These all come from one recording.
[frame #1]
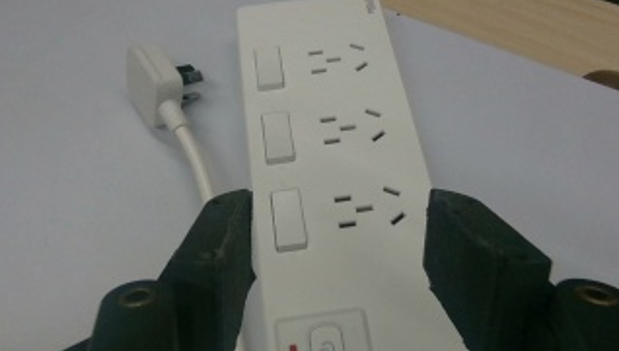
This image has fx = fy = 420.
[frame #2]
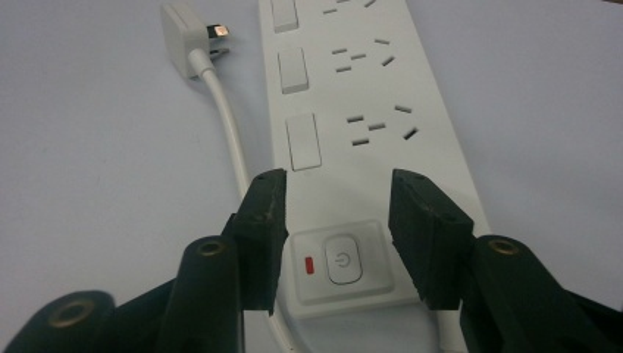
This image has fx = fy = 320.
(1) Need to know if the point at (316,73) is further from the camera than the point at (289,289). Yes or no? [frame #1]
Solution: Yes.
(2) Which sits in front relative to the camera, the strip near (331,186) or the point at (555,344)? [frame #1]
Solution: The point at (555,344).
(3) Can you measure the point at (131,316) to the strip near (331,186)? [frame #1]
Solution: 143 mm.
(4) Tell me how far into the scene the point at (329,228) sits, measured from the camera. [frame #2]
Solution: 133 mm.
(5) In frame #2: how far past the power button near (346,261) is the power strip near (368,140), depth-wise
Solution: 21 mm.
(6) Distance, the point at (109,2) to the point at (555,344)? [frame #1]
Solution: 321 mm.
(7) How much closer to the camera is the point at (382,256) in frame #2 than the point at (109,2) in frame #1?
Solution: 167 mm.
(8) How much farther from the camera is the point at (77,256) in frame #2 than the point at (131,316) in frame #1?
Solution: 110 mm.
